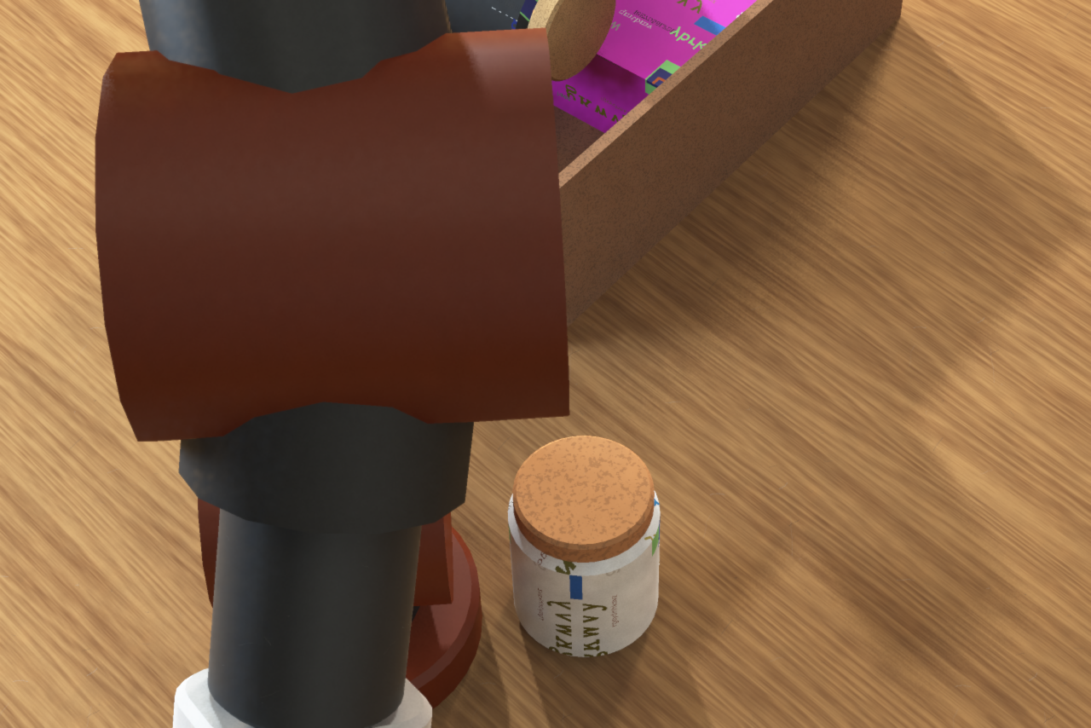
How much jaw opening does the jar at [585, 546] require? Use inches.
~3.0 inches

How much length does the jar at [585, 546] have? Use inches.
~4.7 inches

